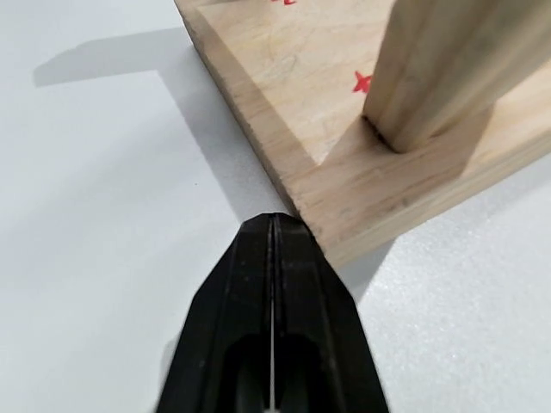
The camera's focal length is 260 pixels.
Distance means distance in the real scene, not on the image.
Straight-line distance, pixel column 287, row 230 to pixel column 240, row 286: 2.5 centimetres.
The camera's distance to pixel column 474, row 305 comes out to 9.6 centimetres.
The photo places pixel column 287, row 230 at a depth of 8.0 centimetres.
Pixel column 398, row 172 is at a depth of 8.5 centimetres.
